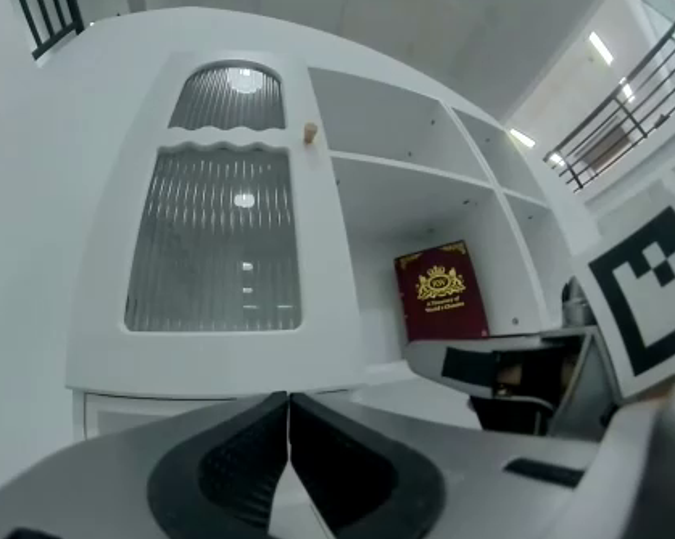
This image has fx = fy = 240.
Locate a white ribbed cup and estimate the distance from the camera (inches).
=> I don't see the white ribbed cup anywhere in the frame.
